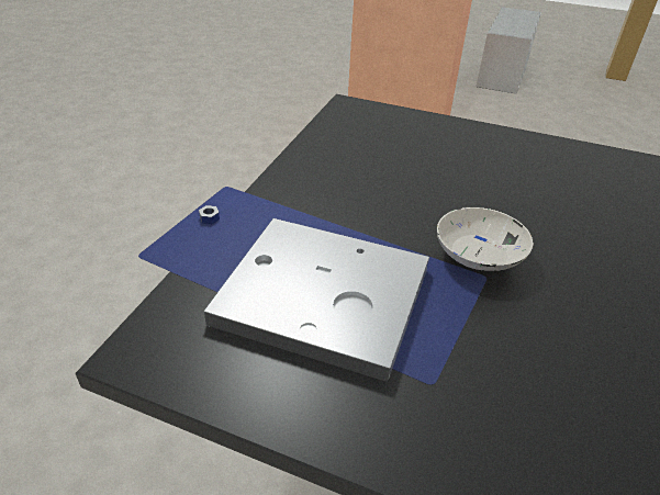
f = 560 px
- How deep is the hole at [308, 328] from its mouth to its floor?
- approx. 3 mm
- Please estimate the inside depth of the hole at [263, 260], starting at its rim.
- approx. 10 mm
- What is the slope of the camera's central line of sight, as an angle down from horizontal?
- approx. 39°
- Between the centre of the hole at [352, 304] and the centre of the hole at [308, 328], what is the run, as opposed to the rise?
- approx. 64 mm
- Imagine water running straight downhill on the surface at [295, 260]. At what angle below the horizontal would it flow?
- approx. 0°
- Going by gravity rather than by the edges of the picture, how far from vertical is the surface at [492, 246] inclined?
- approx. 89°
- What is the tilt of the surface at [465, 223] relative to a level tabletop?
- approx. 45°
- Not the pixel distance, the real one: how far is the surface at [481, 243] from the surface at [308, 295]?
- approx. 267 mm
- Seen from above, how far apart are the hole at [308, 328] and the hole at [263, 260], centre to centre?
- approx. 129 mm
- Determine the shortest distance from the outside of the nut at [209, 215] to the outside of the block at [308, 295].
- approx. 84 mm
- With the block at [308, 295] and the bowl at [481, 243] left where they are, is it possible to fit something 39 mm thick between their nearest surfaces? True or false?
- false
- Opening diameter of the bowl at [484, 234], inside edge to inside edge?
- approx. 119 mm
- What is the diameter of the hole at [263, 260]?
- approx. 23 mm
